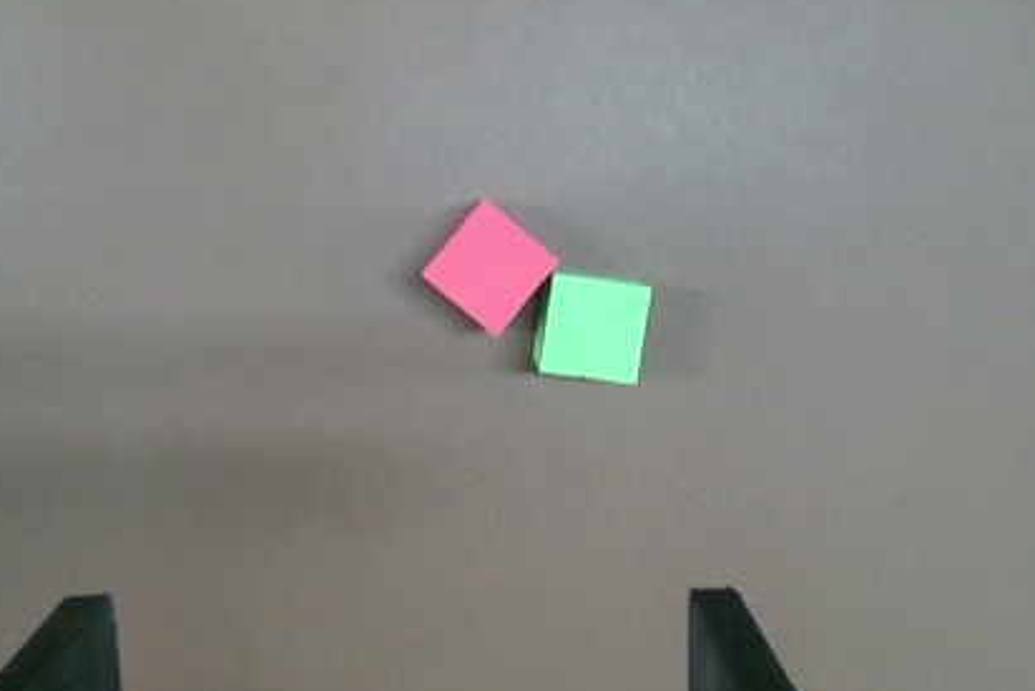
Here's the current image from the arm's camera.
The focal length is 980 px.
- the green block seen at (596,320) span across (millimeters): 64
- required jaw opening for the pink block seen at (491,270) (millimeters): 60
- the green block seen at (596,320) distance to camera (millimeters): 587
